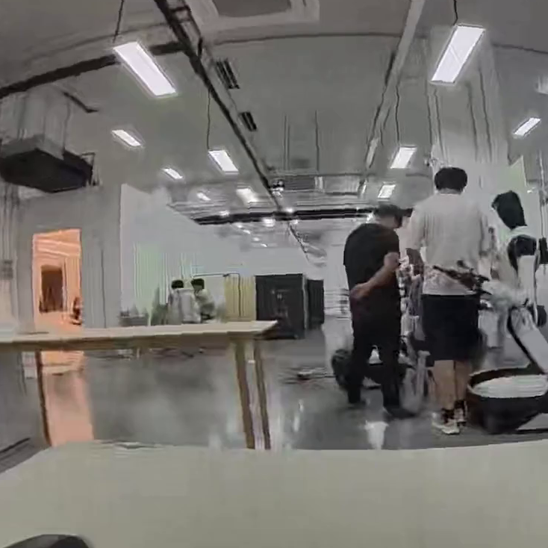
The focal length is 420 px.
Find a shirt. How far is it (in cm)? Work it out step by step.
Position in the image: (448, 227)
Opposite edges: (406, 241), (488, 243)
Size in pixels = sqrt((488 - 406)^2 + (243 - 241)^2) = 82 px
True size: about 54.7 cm
Distance = focal length * true size / size in pixels = 420 * 54.7 / 82 = 280.2 cm
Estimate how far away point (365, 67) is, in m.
6.154
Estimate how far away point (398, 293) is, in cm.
295.1
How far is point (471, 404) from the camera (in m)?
2.625
